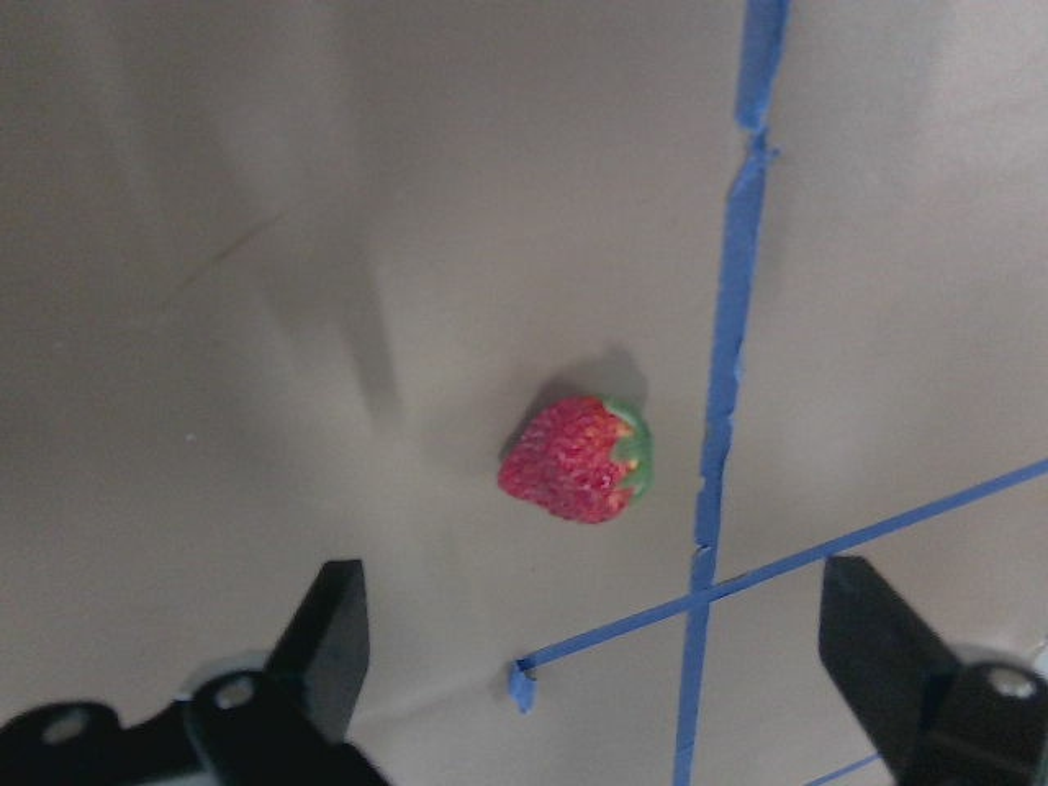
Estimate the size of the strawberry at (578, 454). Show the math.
Actual span ≈ 3.2 cm
Edge pixels: (527, 430), (647, 486)
Span in the image = √((647 - 527)² + (486 - 430)²) = 132 px
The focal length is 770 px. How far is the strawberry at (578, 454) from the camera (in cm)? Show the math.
Depth = focal length × actual span / span in the image = 770 × 3.2 / 132 = 18.7 cm
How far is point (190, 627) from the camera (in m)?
0.197
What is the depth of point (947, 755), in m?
0.079
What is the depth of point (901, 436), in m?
0.257
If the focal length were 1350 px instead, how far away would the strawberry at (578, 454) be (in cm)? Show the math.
Depth = focal length × actual span / span in the image = 1350 × 3.2 / 132 = 32.7 cm
